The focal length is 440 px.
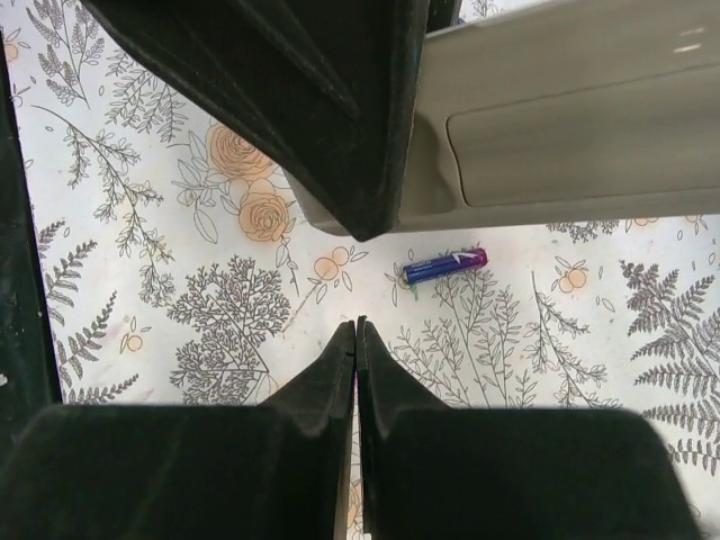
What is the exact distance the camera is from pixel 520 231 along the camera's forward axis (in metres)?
0.239

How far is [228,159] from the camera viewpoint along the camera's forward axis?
23.5 cm

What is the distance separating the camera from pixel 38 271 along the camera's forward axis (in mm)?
222

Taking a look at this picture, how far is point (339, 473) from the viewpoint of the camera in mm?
57

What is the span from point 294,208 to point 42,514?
0.690ft

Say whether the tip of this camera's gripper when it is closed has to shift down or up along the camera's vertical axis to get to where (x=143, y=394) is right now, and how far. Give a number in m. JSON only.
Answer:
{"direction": "down", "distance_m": 0.039}

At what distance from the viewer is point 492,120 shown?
90 mm

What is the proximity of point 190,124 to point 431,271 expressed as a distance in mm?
151

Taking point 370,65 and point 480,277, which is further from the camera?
point 480,277

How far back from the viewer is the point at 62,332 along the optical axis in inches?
8.49

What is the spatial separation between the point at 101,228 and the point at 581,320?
0.835 ft

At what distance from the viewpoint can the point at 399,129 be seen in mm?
91

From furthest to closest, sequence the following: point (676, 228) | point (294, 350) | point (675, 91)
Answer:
point (676, 228) > point (294, 350) > point (675, 91)

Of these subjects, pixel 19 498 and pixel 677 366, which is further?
pixel 677 366

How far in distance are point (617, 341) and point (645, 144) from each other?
183 millimetres

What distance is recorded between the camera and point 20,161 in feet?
0.757

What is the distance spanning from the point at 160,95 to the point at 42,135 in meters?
0.064

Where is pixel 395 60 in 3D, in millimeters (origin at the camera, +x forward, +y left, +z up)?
(79, -6, 39)

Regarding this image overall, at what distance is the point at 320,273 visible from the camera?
229mm

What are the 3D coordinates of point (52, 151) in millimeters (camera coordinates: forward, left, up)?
(230, 162, 65)

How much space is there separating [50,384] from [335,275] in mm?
150

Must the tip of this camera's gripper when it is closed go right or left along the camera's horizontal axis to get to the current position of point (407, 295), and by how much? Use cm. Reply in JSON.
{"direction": "right", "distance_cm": 2.6}

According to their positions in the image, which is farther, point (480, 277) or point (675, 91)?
point (480, 277)

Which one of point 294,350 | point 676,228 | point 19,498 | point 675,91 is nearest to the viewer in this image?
point 19,498

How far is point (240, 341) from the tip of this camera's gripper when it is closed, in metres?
0.094

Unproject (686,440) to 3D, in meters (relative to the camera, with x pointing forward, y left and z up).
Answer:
(0.227, -0.170, -0.086)

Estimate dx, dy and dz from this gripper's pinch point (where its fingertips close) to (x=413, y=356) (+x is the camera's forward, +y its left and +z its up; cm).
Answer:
(7.6, -2.8, -2.2)
